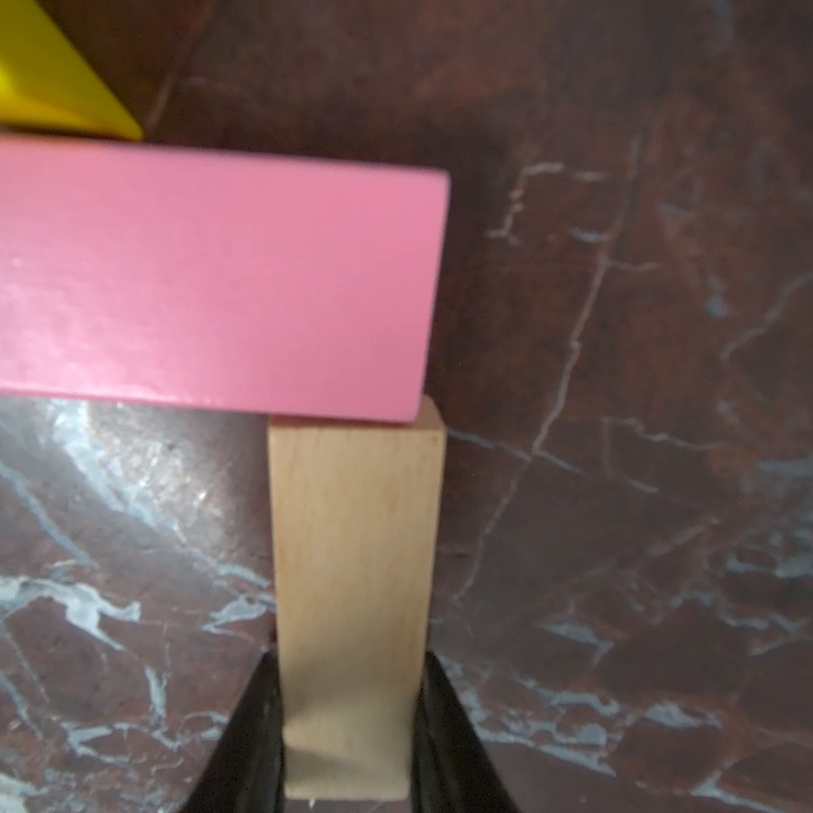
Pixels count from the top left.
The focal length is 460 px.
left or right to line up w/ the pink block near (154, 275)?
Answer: left
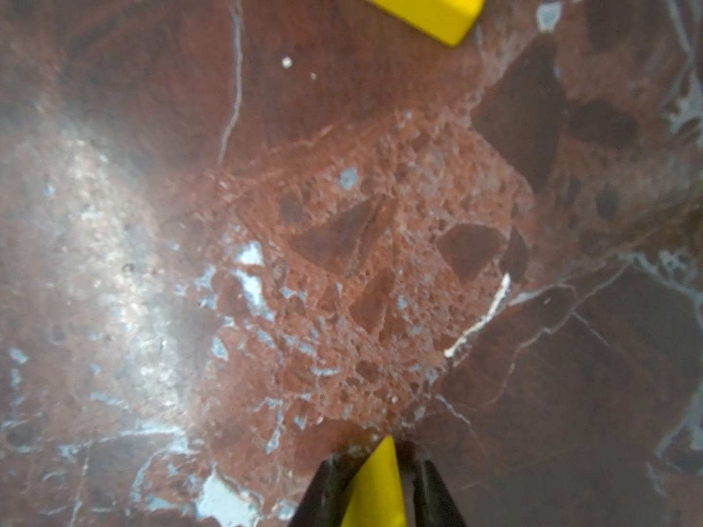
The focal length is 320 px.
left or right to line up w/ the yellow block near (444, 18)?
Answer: right
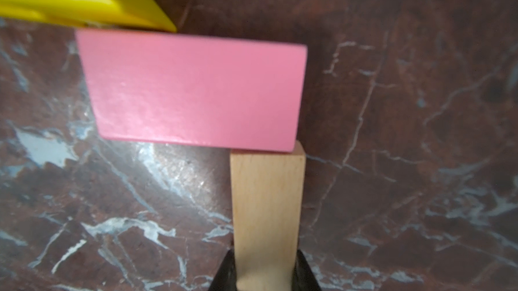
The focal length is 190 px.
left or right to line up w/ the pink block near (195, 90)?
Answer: left
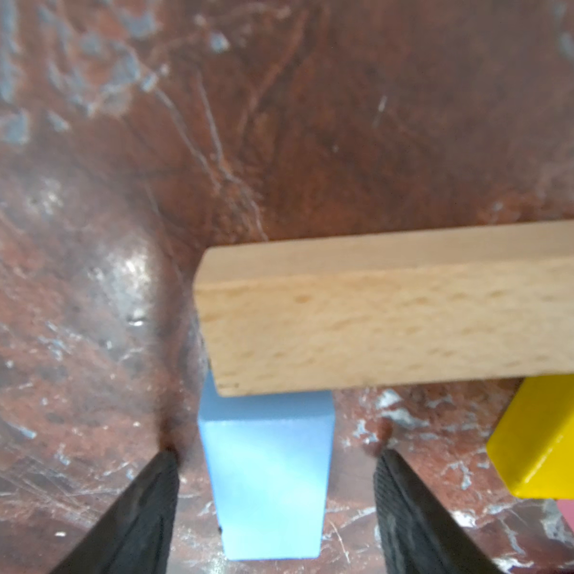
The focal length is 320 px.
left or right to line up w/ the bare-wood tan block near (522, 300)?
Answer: right
